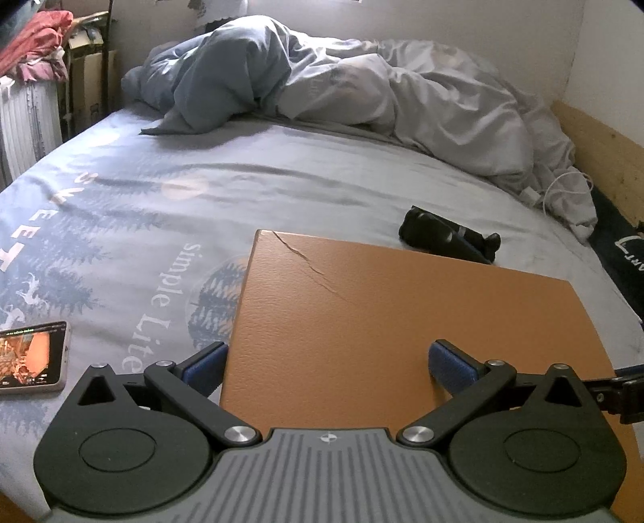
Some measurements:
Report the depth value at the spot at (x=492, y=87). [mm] 711mm
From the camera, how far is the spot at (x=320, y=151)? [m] 0.587m
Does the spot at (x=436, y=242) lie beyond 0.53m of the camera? No
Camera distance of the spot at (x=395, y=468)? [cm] 4.9cm
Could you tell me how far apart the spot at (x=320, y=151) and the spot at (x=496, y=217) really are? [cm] 39.1cm
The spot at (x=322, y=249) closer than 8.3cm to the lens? No
